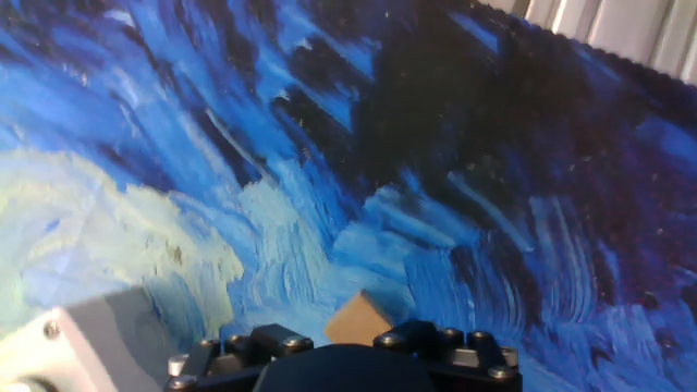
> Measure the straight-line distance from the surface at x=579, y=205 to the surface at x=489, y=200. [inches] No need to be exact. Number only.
2
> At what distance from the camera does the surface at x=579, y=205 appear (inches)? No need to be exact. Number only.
11
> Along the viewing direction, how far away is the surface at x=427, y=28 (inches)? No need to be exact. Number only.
12
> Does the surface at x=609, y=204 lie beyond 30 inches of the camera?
No
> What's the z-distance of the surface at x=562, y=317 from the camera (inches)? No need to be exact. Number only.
11
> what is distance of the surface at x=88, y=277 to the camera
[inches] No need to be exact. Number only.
12
